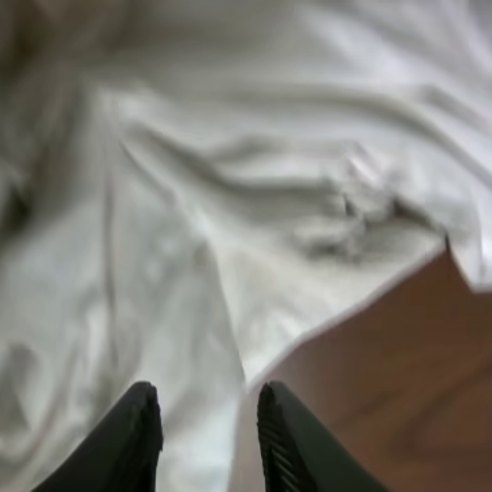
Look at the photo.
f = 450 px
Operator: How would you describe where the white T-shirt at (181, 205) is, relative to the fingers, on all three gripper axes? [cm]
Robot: Left 1.0 centimeters, up 1.4 centimeters and forward 8.2 centimeters.
